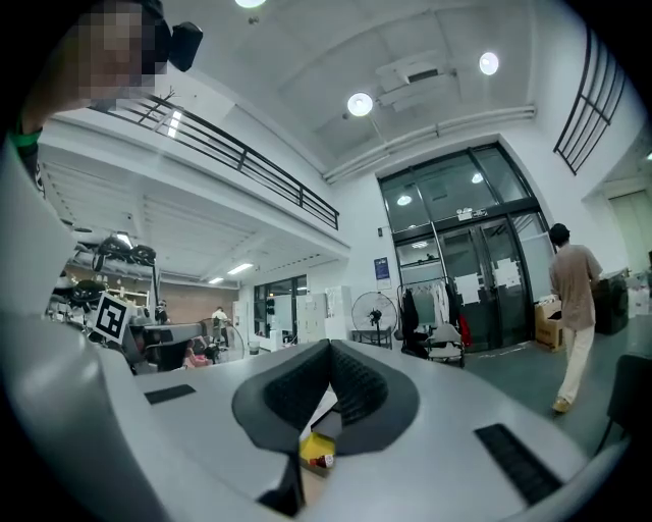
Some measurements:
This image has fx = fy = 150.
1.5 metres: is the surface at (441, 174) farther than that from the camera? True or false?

True

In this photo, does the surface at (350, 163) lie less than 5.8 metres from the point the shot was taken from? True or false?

True

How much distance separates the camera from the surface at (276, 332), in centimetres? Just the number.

460.2

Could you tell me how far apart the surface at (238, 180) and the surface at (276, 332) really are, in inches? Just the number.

175.7

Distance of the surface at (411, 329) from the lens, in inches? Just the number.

105.2

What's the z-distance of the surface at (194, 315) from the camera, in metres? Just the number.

4.935

